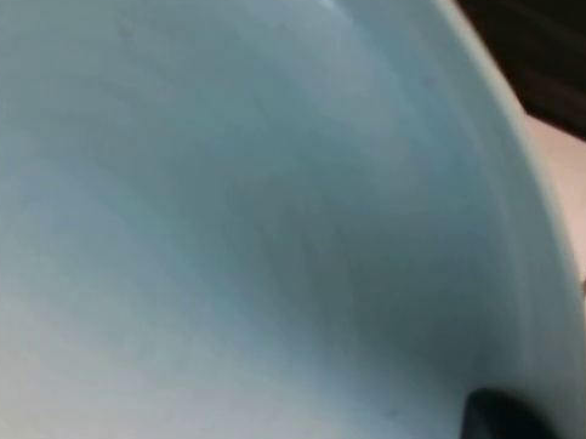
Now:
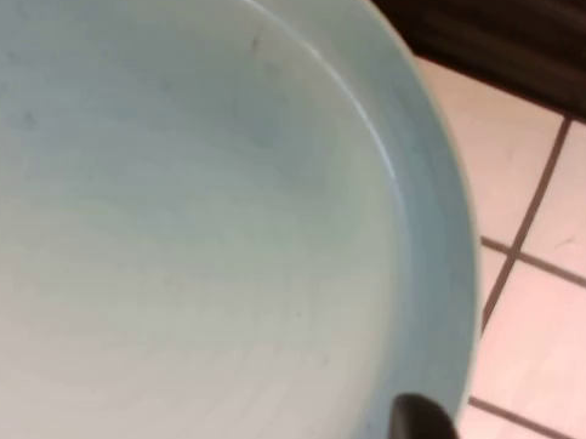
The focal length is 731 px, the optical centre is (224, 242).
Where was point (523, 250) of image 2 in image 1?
out of view
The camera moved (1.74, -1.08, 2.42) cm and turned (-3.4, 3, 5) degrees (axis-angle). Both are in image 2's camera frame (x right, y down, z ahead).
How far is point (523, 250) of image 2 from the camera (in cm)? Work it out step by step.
Same point in image 1: out of view, so can't triangulate
Depth by eye ≈ 22.4 cm
